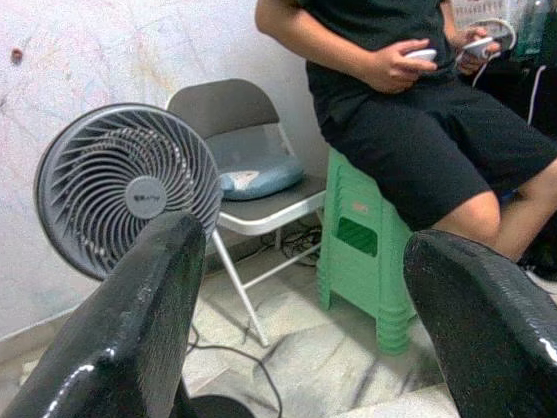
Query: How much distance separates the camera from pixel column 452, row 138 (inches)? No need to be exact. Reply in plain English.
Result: Around 36in.
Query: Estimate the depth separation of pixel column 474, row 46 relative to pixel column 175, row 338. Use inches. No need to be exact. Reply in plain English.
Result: Roughly 34in.
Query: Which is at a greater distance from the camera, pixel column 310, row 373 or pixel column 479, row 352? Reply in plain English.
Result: I'd go with pixel column 310, row 373.
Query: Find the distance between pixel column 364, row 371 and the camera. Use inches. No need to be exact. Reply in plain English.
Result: Somewhere near 41in.
